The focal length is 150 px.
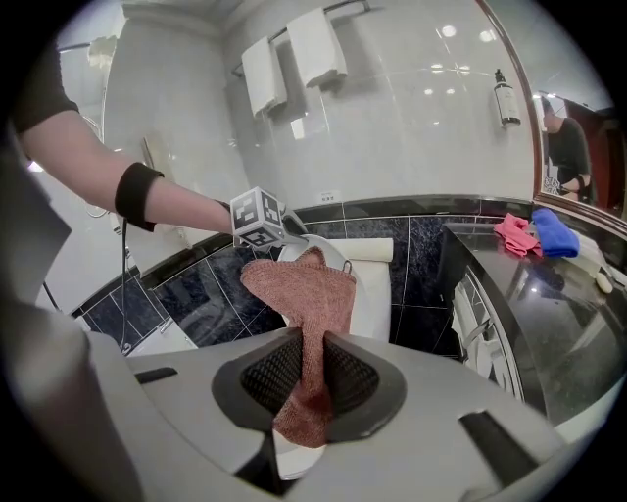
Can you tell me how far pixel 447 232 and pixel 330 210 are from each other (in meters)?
0.412

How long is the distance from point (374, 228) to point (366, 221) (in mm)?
40

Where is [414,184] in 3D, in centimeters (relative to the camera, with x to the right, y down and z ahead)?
(30.6, -21.4, 38.1)

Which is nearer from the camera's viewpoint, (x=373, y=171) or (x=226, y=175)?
(x=373, y=171)

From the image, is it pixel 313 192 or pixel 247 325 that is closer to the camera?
pixel 313 192

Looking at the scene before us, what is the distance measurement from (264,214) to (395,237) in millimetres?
454

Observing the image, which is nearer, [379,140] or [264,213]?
[264,213]

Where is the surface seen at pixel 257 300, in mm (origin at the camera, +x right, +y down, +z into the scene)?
(-312, 248, 744)

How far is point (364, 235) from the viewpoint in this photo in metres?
0.535

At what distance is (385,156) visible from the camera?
1.250 feet

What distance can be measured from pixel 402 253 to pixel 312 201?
0.397 metres

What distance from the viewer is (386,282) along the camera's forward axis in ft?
1.549

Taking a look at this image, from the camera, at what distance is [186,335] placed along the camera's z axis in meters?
0.416

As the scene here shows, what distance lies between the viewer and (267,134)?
49.8 cm

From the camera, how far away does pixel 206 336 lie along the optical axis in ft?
1.598

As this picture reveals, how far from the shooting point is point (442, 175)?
12.89 inches

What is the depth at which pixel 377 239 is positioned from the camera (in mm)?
482

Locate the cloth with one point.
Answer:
[302, 287]
